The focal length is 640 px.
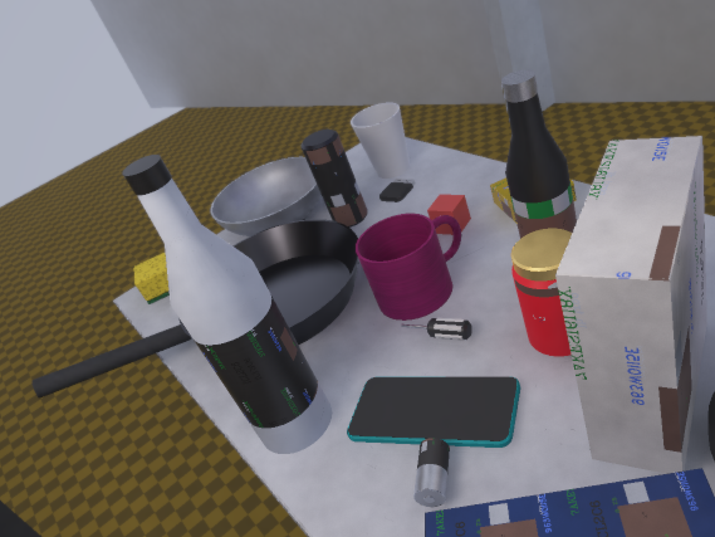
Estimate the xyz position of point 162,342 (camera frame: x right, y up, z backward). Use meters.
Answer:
(-0.228, -0.087, -0.773)

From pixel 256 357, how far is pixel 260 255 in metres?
0.36

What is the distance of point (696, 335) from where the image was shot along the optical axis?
501mm

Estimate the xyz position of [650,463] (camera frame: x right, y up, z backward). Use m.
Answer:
(0.223, -0.148, -0.475)

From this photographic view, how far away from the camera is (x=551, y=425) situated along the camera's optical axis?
0.55 m

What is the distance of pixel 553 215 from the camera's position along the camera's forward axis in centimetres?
61.9

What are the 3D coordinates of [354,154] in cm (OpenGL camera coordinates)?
(-0.4, 19.8, -112.0)

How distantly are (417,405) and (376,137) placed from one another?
47.8 cm

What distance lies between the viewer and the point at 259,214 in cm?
104.4

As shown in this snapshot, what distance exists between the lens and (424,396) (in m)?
0.61

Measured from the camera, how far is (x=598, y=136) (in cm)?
272.9

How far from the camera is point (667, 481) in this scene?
0.40 metres

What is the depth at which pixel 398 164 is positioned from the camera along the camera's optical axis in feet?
3.25

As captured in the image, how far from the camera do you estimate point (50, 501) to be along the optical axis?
82.38 inches
